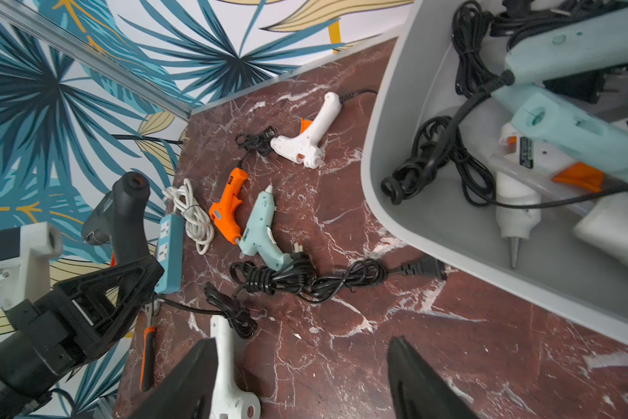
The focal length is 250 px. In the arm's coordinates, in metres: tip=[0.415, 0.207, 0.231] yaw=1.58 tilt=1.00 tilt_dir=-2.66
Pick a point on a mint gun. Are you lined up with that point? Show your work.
Mint gun: pixel (262, 231)
Where the gripper would land if lowered straight down: (421, 331)
Offset right in the image ~ -0.206 m
Offset up in the image ~ 0.126 m
Image right, in the arm's axes = (cos(yaw), sin(yaw)) = (cos(1.58), sin(1.58)) = (-0.009, 1.000)
Image up, in the arm's axes = (-sin(yaw), cos(yaw)) = (-1.000, -0.009)
Move = offset right * image right + offset up * image up = -0.206 * (-0.009, 1.000) + 0.126 * (-1.000, -0.009) = (-0.124, -0.207) m
New position = tip + move = (0.415, 0.207) + (-0.124, -0.207) = (0.291, 0.000) m
Distance to move = sqrt((-0.124)**2 + (-0.207)**2) = 0.241 m
Lined up (within 0.02 m)? 0.241 >= 0.02, so no
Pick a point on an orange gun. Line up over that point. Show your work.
Orange gun: pixel (229, 208)
Where the gripper would land if lowered straight down: (421, 331)
Offset right in the image ~ -0.300 m
Offset up in the image ~ 0.186 m
Image right, in the arm's axes = (cos(yaw), sin(yaw)) = (cos(1.58), sin(1.58)) = (-0.009, 1.000)
Image up, in the arm's axes = (-sin(yaw), cos(yaw)) = (-1.000, -0.009)
Move = offset right * image right + offset up * image up = -0.300 * (-0.009, 1.000) + 0.186 * (-1.000, -0.009) = (-0.183, -0.302) m
New position = tip + move = (0.415, 0.207) + (-0.183, -0.302) = (0.232, -0.095) m
Distance to move = sqrt((-0.183)**2 + (-0.302)**2) = 0.353 m
Lined up to begin with (within 0.02 m)? 0.353 >= 0.02, so no
